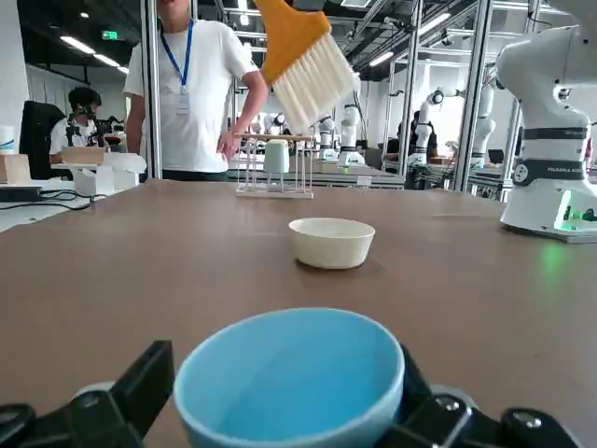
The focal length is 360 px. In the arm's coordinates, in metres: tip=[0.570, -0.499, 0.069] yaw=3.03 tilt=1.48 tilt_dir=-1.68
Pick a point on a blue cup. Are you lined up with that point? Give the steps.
Blue cup: at (290, 383)
Where the gripper would land if lowered straight down: (280, 346)
Error right in the image ~ 0.005 m
Error up in the image ~ -0.007 m
Image right, in the arm's axes = (cos(yaw), sin(yaw)) = (cos(3.03), sin(3.03)) = (-0.994, 0.111)
Image up, in the arm's axes = (-sin(yaw), cos(yaw)) = (-0.111, -0.994)
Move = error right * image right + error up * image up = 0.005 * (-0.994, 0.111) + (-0.007) * (-0.111, -0.994) = (-0.004, 0.008) m
New position = tip + move = (0.570, -0.499) + (-0.004, 0.008) = (0.566, -0.491) m
Distance to move = sqrt((-0.004)**2 + 0.008**2) = 0.009 m
Lined up (within 0.02 m)? 0.009 < 0.02, so yes
